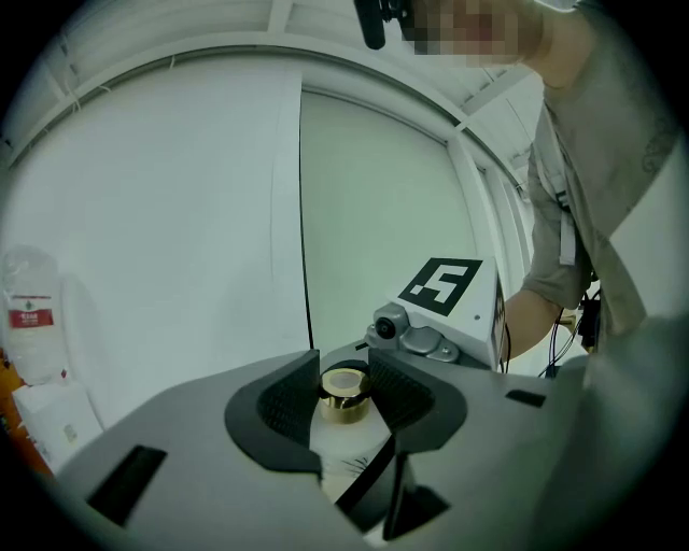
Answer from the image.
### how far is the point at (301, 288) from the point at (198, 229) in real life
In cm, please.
~38.0 cm

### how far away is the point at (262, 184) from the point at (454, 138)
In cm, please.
~204.1 cm

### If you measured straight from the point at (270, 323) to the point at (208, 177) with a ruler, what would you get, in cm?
~54.2 cm

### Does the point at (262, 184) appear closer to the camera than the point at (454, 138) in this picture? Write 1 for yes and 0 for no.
1

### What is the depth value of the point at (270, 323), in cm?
~45.2 cm

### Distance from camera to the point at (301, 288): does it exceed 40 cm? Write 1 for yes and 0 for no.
1

